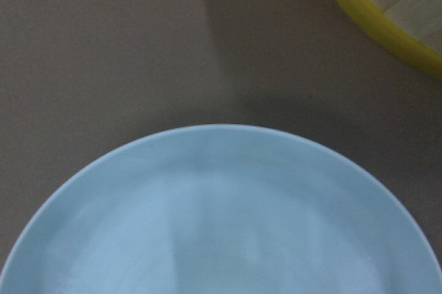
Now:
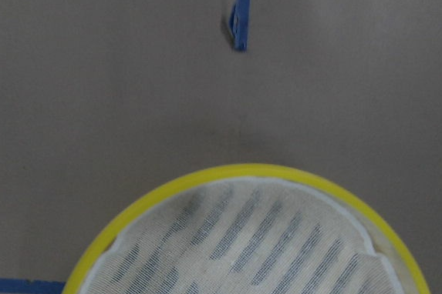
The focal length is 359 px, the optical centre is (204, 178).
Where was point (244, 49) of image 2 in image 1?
out of view
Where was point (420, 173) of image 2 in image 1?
out of view
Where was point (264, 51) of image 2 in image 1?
out of view
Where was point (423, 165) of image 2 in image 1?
out of view
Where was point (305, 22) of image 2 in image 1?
out of view
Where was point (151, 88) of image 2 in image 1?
out of view
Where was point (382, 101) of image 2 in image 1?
out of view
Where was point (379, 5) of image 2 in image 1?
out of view
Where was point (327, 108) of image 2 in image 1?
out of view
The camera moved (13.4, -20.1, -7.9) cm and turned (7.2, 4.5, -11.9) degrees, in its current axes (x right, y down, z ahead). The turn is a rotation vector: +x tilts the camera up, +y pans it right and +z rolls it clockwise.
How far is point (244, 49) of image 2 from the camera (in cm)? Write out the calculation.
Same point in image 1: out of view, so can't triangulate
Depth by eye ≈ 26.1 cm
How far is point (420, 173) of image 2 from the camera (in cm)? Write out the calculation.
Same point in image 1: out of view, so can't triangulate
Depth by eye ≈ 26.9 cm
